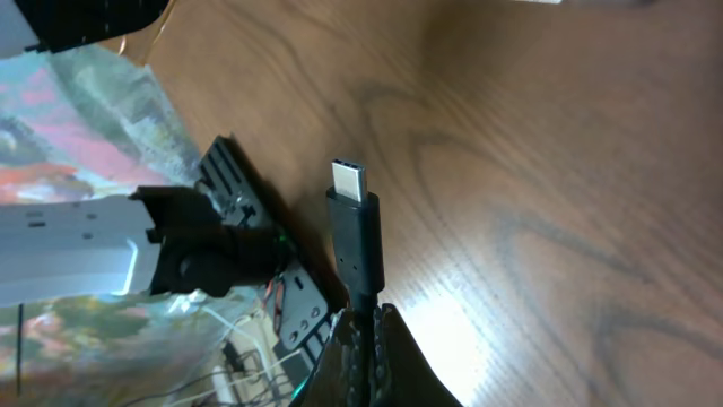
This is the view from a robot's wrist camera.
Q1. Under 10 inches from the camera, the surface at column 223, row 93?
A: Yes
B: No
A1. B

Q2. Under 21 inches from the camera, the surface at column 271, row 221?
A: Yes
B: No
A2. A

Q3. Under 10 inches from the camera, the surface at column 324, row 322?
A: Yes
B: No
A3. B

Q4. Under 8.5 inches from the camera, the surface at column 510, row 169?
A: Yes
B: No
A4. B

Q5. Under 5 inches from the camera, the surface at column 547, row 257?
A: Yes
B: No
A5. B

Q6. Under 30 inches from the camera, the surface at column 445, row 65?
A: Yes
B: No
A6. A

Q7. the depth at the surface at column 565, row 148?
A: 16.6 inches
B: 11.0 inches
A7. B

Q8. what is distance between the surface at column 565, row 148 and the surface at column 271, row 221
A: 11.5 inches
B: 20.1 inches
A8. A

